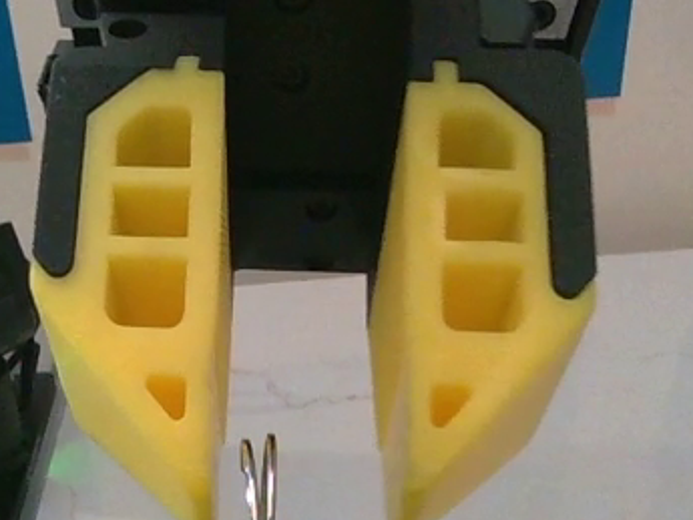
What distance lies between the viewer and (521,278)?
110 mm

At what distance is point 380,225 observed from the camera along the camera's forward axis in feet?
0.538

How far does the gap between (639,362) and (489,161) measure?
0.483 m

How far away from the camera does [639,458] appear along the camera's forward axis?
1.519 ft

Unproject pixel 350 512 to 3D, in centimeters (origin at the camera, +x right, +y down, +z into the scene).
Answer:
(0.2, 13.5, 41.6)

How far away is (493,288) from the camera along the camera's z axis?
0.366ft

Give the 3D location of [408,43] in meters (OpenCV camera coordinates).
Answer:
(0.009, -0.034, 0.130)

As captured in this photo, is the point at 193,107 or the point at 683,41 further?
the point at 683,41

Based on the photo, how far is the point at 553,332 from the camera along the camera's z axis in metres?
0.107

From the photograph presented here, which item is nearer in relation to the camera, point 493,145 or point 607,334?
point 493,145

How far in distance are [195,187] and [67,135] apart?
2.1 centimetres

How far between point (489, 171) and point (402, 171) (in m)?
0.013

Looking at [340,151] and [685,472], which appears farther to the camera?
[685,472]

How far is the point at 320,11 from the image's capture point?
5.33 inches

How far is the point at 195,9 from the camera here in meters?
0.133

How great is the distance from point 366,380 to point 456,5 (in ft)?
1.412

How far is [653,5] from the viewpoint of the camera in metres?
0.737
